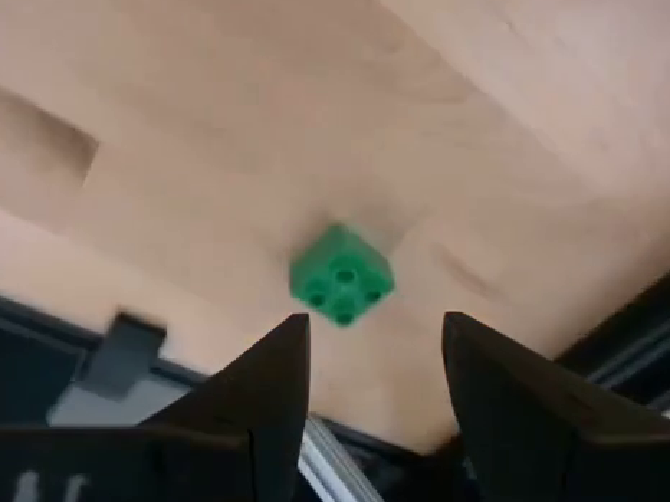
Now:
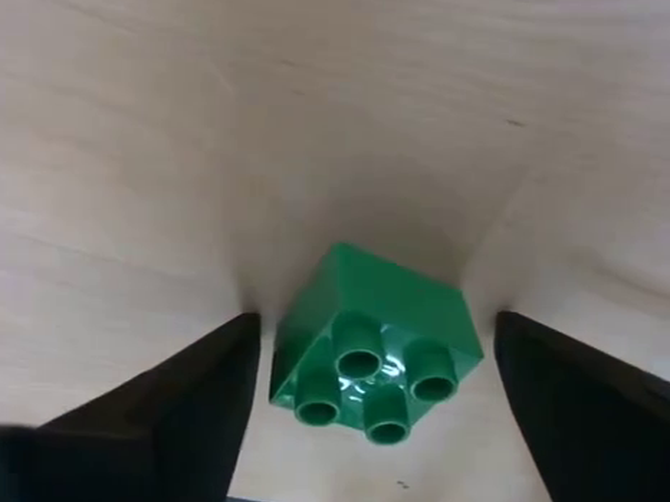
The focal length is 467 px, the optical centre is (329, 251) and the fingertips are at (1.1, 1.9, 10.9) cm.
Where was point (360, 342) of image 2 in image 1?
[348, 266]
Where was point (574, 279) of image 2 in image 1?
[439, 265]
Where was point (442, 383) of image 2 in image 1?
[376, 294]
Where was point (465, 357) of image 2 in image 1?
[388, 285]
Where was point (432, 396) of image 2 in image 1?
[370, 299]
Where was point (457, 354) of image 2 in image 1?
[386, 283]
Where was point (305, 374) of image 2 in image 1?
[310, 283]
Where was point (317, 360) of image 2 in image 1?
[317, 277]
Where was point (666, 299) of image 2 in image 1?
[477, 282]
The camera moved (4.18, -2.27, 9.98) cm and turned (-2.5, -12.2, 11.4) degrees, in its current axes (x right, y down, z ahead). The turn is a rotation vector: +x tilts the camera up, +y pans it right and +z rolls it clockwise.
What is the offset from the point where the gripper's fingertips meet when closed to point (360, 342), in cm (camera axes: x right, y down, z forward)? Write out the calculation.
Same point in image 1: (348, 266)
Lens distortion: small
Without the rotation = (348, 266) rotated by (2.5, 12.2, -11.4) degrees = (450, 232)
Disparity in y = 232 - 342 = -110 px
Pixels from centre = 232 - 251 = -19 px
Depth = (focal length * move down - pixels from centre * move ahead) / disparity = (467 * (-2.27) - (-19) * 9.98) / (-110) = (-1060.09 - (-189.62)) / (-110) = -870.47 / (-110) = 7.9 cm
Right of the camera = (x - centre x) * depth / focal length = (360 - 329) * 7.9 / 467 = 0.5 cm
Down from the camera = (y - centre y) * depth / focal length = (342 - 251) * 7.9 / 467 = 1.5 cm
From the fingertips = (right, down, depth) - fingertips = (0.5, 1.5, 7.9) - (1.1, 1.9, 10.9) = (-0.6, -0.4, -3.0) cm
Would closing now pinch that exact spot? maybe
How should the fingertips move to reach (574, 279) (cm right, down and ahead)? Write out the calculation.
Same point in image 1: (439, 265)
Lens distortion: small
Without the rotation = (439, 265) rotated by (2.5, 12.2, -11.4) degrees = (549, 211)
Disparity in y = 211 - 279 = -68 px
Pixels from centre = 211 - 251 = -40 px
Depth = (focal length * move down - pixels from centre * move ahead) / disparity = (467 * (-2.27) - (-40) * 9.98) / (-68) = (-1060.09 - (-399.2)) / (-68) = -660.89 / (-68) = 9.7 cm
Right of the camera = (x - centre x) * depth / focal length = (574 - 329) * 9.7 / 467 = 5.1 cm
Down from the camera = (y - centre y) * depth / focal length = (279 - 251) * 9.7 / 467 = 0.6 cm
From the fingertips = (right, down, depth) - fingertips = (5.1, 0.6, 9.7) - (1.1, 1.9, 10.9) = (4.0, -1.3, -1.2) cm
Would closing now pinch that exact spot? maybe
